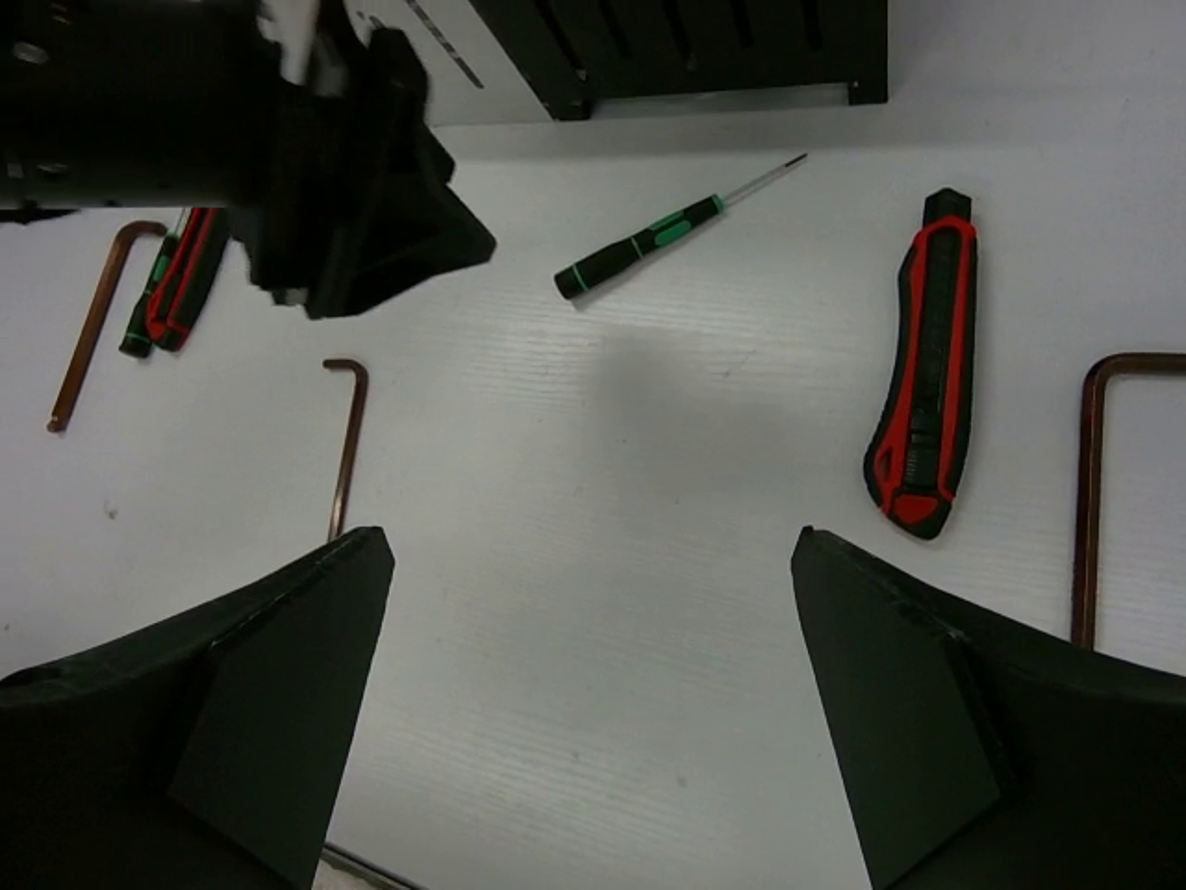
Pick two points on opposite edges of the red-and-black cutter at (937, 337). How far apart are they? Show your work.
Real size ≈ 15.3 cm
Edge pixels: (902, 527), (964, 197)
Apparent size = √((964 − 902)² + (527 − 197)²) = 336 px
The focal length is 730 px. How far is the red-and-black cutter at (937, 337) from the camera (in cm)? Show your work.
Depth = focal length × real size / apparent size = 730 × 15.3 / 336 = 33.2 cm
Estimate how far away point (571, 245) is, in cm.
41.9
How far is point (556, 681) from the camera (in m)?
0.366
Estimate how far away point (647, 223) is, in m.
0.403
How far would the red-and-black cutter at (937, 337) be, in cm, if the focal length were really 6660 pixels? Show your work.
Depth = focal length × real size / apparent size = 6660 × 15.3 / 336 = 303.3 cm
